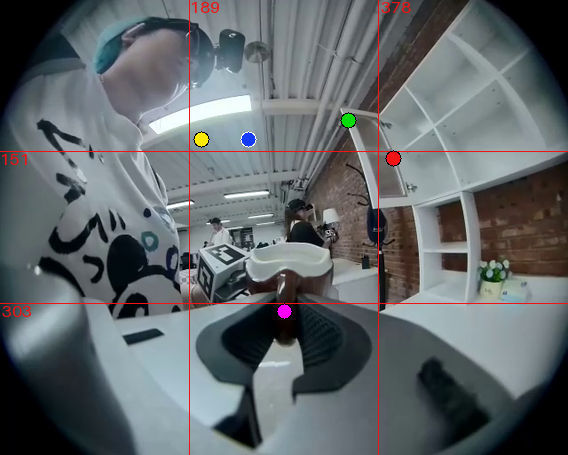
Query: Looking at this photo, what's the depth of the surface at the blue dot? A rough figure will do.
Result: about 209 centimeters
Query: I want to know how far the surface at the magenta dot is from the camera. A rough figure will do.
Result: about 9 centimeters
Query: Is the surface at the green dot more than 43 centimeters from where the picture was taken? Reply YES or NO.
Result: YES
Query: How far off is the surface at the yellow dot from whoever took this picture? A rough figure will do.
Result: about 184 centimeters
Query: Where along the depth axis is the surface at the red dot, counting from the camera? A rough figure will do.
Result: about 61 centimeters
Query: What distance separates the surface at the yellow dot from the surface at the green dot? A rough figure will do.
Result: about 233 centimeters
